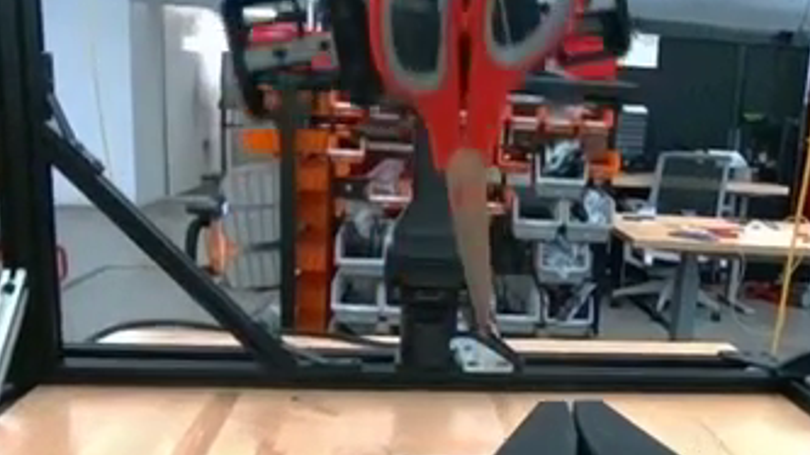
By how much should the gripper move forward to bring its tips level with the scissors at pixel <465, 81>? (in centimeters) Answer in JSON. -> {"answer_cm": 20.3}
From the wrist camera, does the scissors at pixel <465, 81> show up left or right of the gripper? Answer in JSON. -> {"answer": "left"}
